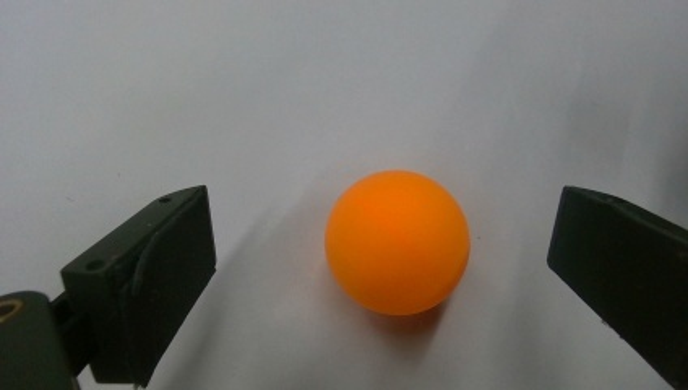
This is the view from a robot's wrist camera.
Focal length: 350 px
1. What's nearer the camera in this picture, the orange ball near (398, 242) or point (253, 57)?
The orange ball near (398, 242), it seems.
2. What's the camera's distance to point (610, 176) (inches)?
Close to 5.8 in.
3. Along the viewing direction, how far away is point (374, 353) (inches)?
Roughly 4.1 in from the viewpoint.
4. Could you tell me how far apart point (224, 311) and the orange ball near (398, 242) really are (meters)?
Estimated: 0.057 m.
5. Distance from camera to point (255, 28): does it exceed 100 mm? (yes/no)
Yes.
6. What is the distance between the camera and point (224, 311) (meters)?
It's roughly 0.104 m from the lens.
